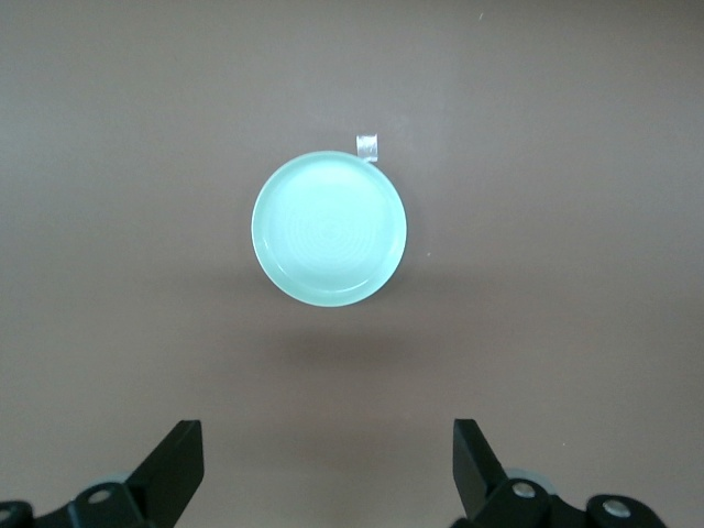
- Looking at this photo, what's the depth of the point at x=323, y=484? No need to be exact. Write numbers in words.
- twenty-three inches
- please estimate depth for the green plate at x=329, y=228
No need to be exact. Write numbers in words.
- twenty-one inches
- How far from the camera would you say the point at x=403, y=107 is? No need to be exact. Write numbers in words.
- twenty inches
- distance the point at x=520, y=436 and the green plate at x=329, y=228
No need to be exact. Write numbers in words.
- fifteen inches
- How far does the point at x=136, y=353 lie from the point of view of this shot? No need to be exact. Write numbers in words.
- twenty-two inches
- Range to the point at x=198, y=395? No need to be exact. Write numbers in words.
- twenty-two inches
